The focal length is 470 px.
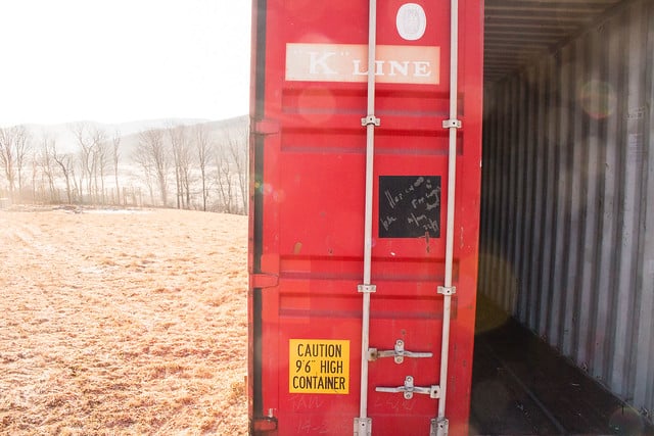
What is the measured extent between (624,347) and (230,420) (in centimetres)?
391

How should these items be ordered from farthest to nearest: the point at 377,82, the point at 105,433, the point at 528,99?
the point at 528,99, the point at 105,433, the point at 377,82

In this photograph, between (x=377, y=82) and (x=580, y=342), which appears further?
(x=580, y=342)

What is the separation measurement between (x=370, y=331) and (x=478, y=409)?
7.18 ft

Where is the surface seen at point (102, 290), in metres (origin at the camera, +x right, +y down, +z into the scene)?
(-5.01, 1.62, 10.55)

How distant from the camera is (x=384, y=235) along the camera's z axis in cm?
303

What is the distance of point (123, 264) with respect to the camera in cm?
1370

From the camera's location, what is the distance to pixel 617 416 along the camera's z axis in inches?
175

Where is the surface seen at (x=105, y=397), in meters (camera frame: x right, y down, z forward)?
(-2.38, 1.93, 5.07)

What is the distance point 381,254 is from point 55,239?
20528 millimetres

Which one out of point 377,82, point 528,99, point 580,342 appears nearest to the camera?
point 377,82

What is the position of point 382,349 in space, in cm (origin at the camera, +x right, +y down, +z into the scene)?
(36, 86, 309)

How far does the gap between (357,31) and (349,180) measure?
0.94 m

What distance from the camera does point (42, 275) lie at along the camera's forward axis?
477 inches

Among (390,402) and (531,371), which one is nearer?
(390,402)

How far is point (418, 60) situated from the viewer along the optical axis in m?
3.00

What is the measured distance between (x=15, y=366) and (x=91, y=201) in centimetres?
4942

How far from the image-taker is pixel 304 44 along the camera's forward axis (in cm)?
300

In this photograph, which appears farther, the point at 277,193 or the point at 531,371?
the point at 531,371

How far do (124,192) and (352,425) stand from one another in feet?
177

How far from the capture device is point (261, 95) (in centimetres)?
302

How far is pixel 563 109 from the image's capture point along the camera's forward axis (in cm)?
587

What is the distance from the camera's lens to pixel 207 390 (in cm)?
520
